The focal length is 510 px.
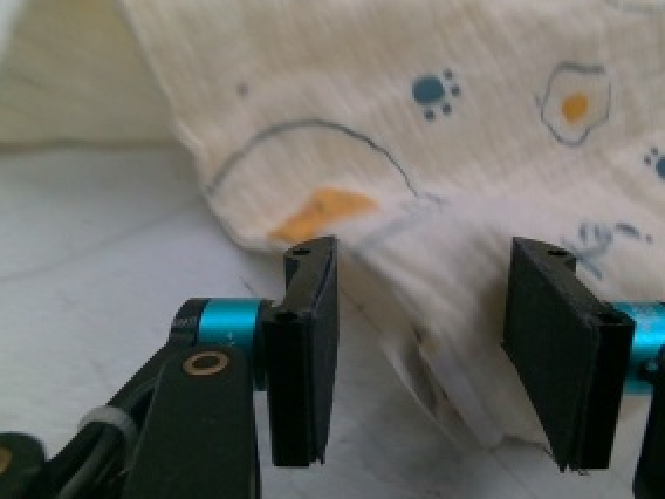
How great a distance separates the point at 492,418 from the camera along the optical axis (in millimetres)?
103

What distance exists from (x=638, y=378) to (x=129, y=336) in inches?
4.32

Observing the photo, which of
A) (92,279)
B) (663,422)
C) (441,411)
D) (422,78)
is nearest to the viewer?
(663,422)

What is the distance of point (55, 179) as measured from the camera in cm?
15.6

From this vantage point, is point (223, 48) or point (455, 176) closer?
point (223, 48)

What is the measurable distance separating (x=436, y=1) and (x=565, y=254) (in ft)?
0.34

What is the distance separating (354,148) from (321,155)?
1.0 cm

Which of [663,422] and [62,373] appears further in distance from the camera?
[62,373]

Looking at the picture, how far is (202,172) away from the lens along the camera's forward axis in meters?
0.14

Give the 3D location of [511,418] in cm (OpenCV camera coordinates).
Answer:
(3.6, 3.4, 9.9)

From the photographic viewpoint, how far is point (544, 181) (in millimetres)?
167

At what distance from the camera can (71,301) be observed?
0.434ft

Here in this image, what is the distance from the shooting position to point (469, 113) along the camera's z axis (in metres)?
0.16

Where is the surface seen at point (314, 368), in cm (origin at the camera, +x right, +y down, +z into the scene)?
(-0.2, 1.8, 7.6)

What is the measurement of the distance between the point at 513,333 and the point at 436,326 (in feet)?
0.05

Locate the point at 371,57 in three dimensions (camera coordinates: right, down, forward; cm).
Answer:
(1.2, -5.9, 15.5)

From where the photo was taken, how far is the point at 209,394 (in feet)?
0.21

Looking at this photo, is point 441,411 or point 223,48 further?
point 223,48

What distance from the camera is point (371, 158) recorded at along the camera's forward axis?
0.499 feet

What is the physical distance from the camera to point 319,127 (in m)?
0.15

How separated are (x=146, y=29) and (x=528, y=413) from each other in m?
0.12

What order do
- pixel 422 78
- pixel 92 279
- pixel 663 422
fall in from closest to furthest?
pixel 663 422
pixel 92 279
pixel 422 78

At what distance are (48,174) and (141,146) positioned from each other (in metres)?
0.03
